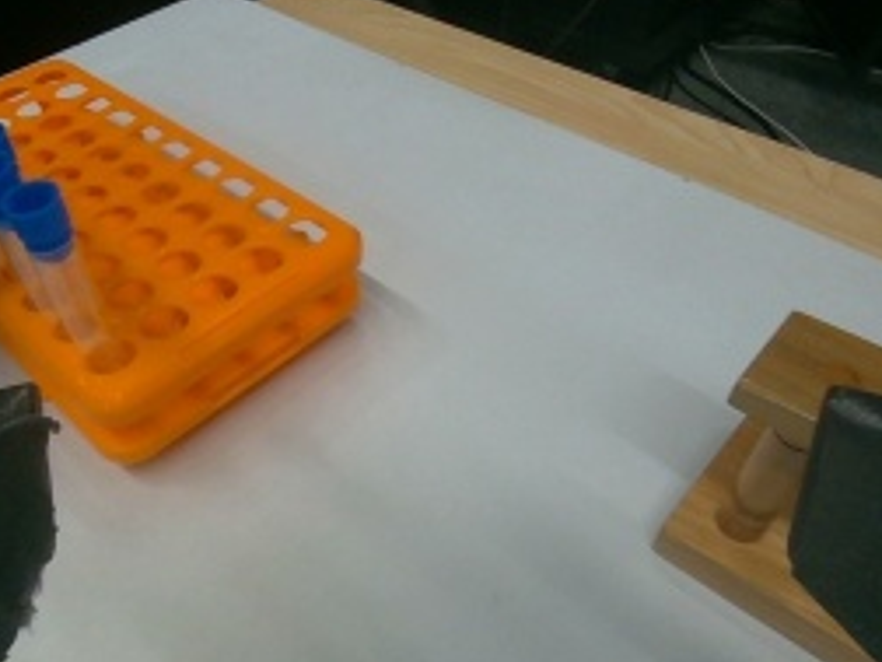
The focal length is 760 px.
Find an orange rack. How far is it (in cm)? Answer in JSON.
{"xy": [215, 257], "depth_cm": 29.0}
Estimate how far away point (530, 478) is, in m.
0.271
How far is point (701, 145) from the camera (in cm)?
44.0
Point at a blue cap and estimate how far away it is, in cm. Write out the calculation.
Position in the image: (36, 215)
Edge pixels: (22, 183), (60, 259)
Apparent size = √((60 − 22)² + (259 − 183)²) = 85 px
Real size ≈ 2.3 cm
Distance = focal length × real size / apparent size = 760 × 2.3 / 85 = 20.6 cm
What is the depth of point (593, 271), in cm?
34.3
